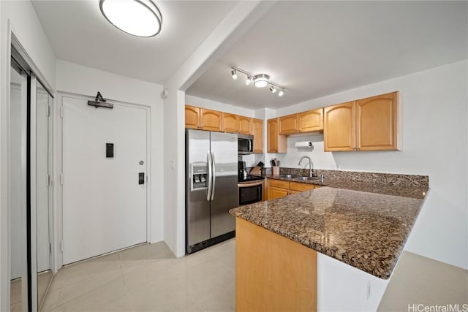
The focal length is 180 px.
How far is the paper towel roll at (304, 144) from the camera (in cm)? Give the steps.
Edge pixels: (294, 144), (312, 144)
True size: about 33.6 cm
Size in pixels = 312 - 294 = 18 px
Depth = focal length * true size / size in pixels = 180 * 33.6 / 18 = 336.0 cm
